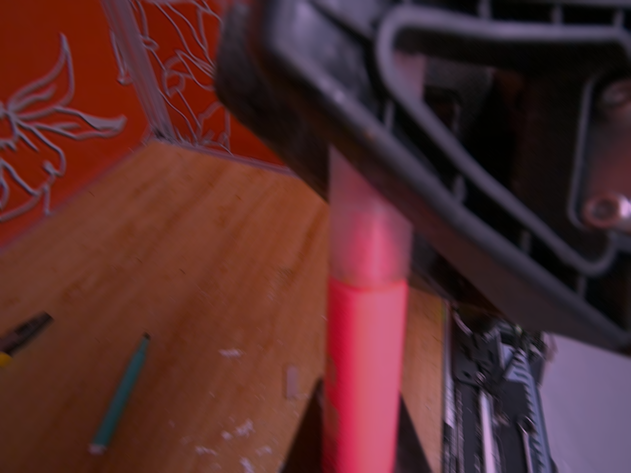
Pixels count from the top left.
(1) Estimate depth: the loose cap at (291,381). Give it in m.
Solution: 0.379m
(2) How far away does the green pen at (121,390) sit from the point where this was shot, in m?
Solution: 0.371m
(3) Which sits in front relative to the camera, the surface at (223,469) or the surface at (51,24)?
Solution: the surface at (223,469)
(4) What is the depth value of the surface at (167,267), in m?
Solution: 0.497m
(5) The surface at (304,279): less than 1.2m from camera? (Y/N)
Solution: Y
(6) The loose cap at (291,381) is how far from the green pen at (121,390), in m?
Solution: 0.200m
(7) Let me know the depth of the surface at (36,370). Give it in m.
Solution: 0.398m
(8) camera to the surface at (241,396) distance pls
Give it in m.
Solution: 0.374m
